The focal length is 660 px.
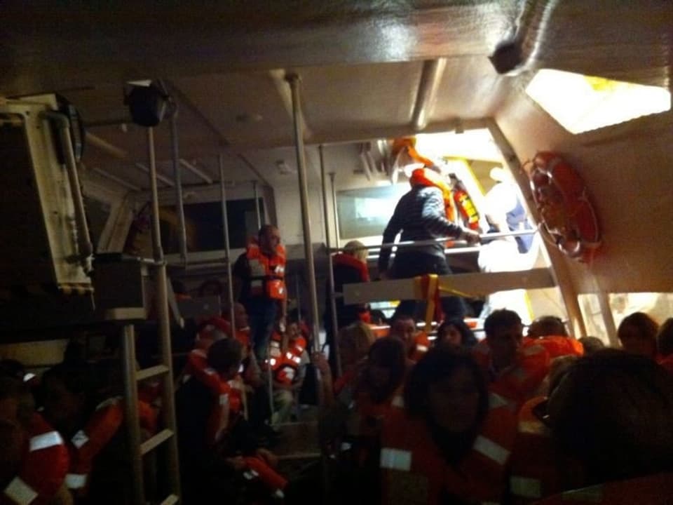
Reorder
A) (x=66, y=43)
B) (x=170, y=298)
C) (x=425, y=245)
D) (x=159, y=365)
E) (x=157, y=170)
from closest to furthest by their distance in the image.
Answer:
(x=66, y=43)
(x=159, y=365)
(x=170, y=298)
(x=425, y=245)
(x=157, y=170)

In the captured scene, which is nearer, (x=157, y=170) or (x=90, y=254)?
(x=90, y=254)

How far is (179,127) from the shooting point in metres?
4.25

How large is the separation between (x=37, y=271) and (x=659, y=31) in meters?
2.13

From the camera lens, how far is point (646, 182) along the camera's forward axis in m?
3.17

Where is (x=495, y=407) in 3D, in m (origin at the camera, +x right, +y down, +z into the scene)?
(0.50, 0.49, 2.08)

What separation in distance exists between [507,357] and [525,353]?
214 millimetres

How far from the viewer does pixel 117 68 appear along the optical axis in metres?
2.20

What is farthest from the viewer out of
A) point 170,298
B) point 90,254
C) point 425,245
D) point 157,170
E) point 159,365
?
point 157,170

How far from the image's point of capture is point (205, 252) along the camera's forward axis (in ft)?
20.3

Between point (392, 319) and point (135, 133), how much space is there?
2110mm

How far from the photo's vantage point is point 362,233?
243 inches

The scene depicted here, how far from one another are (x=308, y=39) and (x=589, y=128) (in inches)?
82.7

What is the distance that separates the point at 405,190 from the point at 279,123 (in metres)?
2.20

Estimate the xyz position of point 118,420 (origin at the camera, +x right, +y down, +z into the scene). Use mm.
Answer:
(-839, 647, 2529)

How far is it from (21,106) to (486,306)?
409 cm

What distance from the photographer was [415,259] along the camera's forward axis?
177 inches

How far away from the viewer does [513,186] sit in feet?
16.1

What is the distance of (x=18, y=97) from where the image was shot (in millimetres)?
2289

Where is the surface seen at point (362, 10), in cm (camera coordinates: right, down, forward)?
(7, -70, 190)

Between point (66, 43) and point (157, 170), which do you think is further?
point (157, 170)

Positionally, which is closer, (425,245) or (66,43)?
(66,43)

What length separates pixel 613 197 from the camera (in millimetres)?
3508
